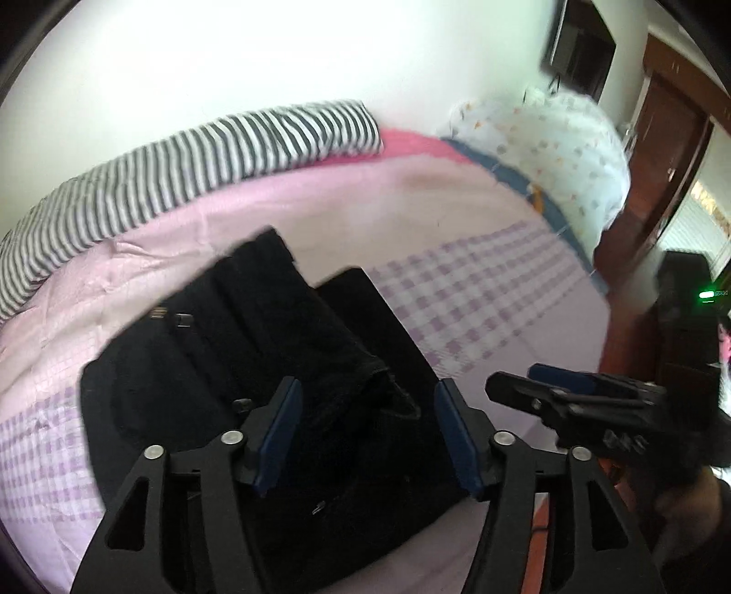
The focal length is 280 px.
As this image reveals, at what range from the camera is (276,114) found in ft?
1.214

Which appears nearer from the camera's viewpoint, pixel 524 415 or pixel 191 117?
pixel 524 415

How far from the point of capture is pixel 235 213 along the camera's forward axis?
323 mm

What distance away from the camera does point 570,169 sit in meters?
0.566

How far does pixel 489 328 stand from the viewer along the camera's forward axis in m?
0.255

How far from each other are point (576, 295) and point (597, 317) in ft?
0.149

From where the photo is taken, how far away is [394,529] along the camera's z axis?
13.7 centimetres

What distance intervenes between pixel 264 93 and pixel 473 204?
42.0 centimetres

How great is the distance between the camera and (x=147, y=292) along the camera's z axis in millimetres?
241

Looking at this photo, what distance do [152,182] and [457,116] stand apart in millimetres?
789

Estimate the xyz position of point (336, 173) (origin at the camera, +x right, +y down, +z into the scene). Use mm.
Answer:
(-42, -203, 388)

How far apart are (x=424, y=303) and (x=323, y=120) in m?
0.336

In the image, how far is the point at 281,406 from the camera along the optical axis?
0.301 ft

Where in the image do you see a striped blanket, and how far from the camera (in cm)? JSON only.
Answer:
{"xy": [183, 169], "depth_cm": 29.5}

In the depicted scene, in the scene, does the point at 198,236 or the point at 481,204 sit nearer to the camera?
the point at 198,236

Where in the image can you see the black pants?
(256, 389)

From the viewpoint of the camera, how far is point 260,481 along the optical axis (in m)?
0.061

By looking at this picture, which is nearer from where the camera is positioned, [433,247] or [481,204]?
[433,247]

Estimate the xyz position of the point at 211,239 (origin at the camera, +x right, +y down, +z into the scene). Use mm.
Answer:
(-181, -83, 293)
